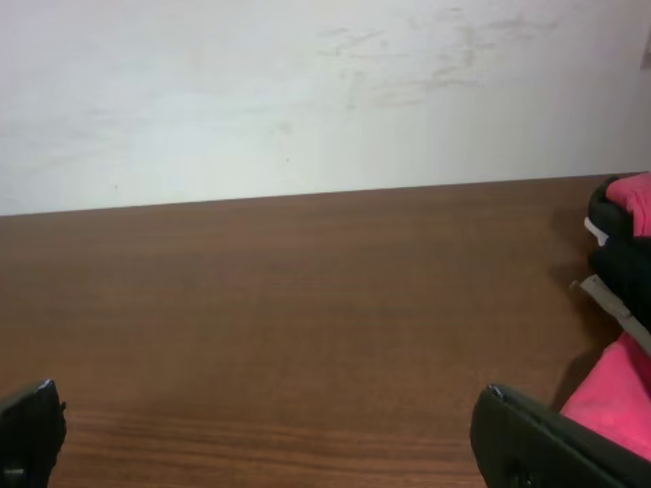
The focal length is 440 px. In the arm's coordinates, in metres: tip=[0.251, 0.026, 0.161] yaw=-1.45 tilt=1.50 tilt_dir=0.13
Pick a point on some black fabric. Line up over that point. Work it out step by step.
Black fabric: pixel (610, 217)
Going straight down, the gripper lands: below the image
Gap right in the image ≈ 0.290 m
Gap up in the image ≈ 0.288 m
Image right, in the arm's axes = (cos(yaw), sin(yaw)) = (cos(-1.45), sin(-1.45)) = (0.121, -0.993)
Image up, in the arm's axes = (-sin(yaw), cos(yaw)) = (0.993, 0.121)
Move = gap right · image right + gap up · image up = 0.290 · (0.121, -0.993) + 0.288 · (0.993, 0.121) = (0.321, -0.253) m
New position = tip + move = (0.251, 0.026) + (0.321, -0.253) = (0.572, -0.227) m
Distance to move = √(0.321² + (-0.253)²) = 0.409 m
Already lined up (within 0.02 m)? 0.409 ≥ 0.02, so no
